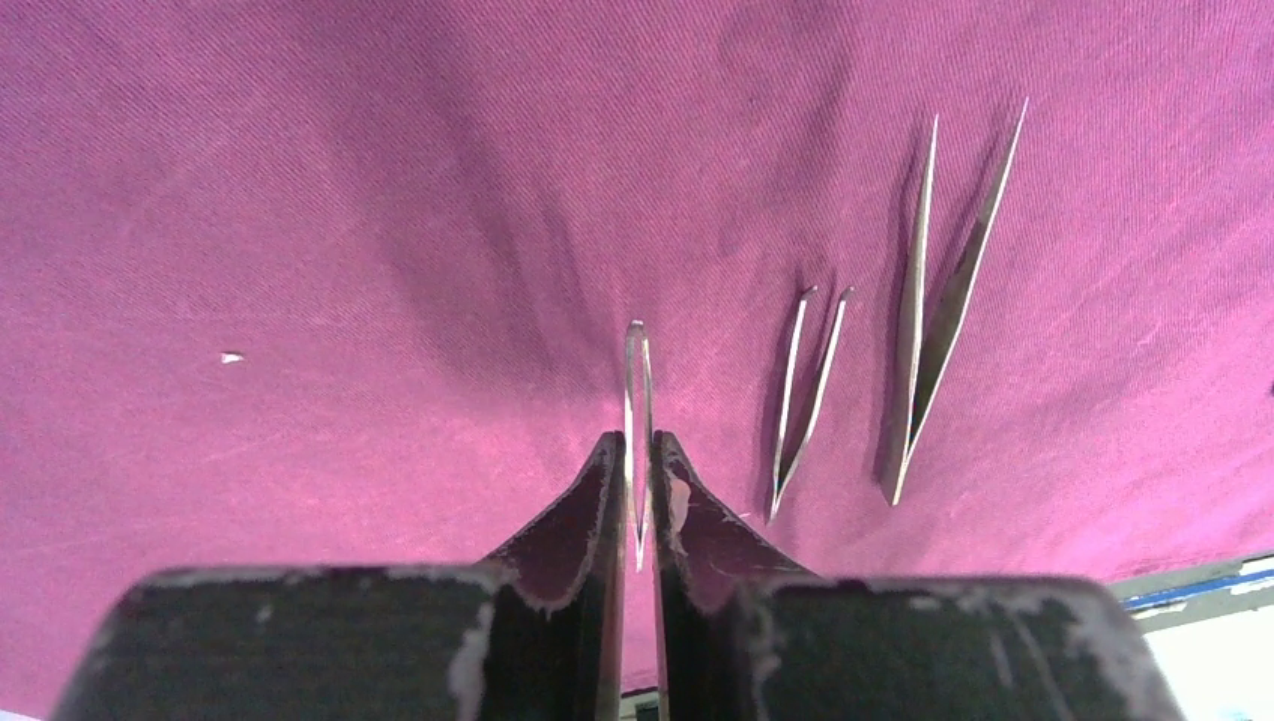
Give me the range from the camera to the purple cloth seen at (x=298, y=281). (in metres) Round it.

0.12

